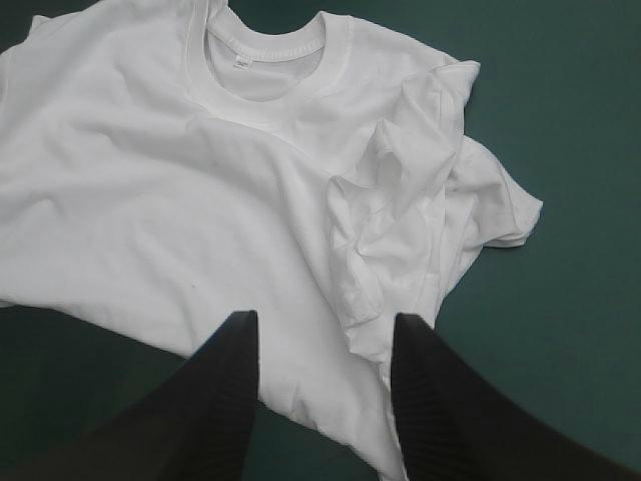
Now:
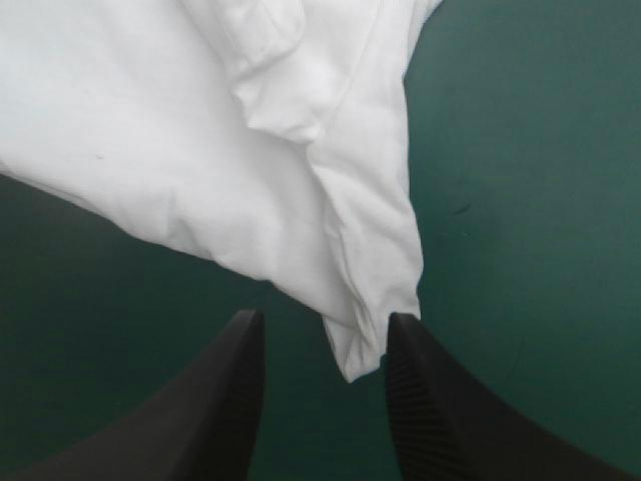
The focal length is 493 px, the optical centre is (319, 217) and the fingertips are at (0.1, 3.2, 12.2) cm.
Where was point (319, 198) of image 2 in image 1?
[384, 396]
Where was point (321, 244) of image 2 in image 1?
[383, 424]
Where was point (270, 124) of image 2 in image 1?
[361, 351]
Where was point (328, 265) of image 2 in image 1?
[387, 438]
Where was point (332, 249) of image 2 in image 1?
[390, 427]
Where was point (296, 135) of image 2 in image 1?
[374, 358]
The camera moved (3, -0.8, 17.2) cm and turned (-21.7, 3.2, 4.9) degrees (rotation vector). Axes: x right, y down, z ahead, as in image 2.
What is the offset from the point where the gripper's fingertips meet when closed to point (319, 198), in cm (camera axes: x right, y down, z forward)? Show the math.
In image 1: (384, 396)
Lens distortion: small
With the camera's turn undone = (384, 396) rotated by (21.7, -3.2, -4.9) degrees = (359, 197)
Parallax in x = 359 - 319 = 40 px
Pixels from centre = 359 - 319 = 40 px
Depth = (focal length * move right - pixels from centre * move ahead) / parallax = (493 * 3 - 40 * 17.2) / 40 = (1479 - 688) / 40 = 791 / 40 = 19.8 cm
Right of the camera = (x - centre x) * depth / focal length = (319 - 319) * 19.8 / 493 = 0.0 cm
Down from the camera = (y - centre y) * depth / focal length = (198 - 217) * 19.8 / 493 = -0.8 cm
From the fingertips = (right, down, depth) - fingertips = (0.0, -0.8, 19.8) - (0.1, 3.2, 12.2) = (-0.1, -4.0, 7.6) cm
Is that point where the fingertips would close? no
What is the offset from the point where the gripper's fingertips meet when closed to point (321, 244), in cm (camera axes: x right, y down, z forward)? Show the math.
In image 1: (383, 424)
Lens distortion: small
With the camera's turn undone = (383, 424) rotated by (21.7, -3.2, -4.9) degrees = (359, 221)
Parallax in x = 359 - 321 = 38 px
Pixels from centre = 359 - 319 = 40 px
Depth = (focal length * move right - pixels from centre * move ahead) / parallax = (493 * 3 - 40 * 17.2) / 38 = (1479 - 688) / 38 = 791 / 38 = 20.8 cm
Right of the camera = (x - centre x) * depth / focal length = (321 - 319) * 20.8 / 493 = 0.1 cm
Down from the camera = (y - centre y) * depth / focal length = (244 - 217) * 20.8 / 493 = 1.1 cm
From the fingertips = (right, down, depth) - fingertips = (0.1, 1.1, 20.8) - (0.1, 3.2, 12.2) = (0.0, -2.1, 8.6) cm
Is that point where the fingertips would close? no
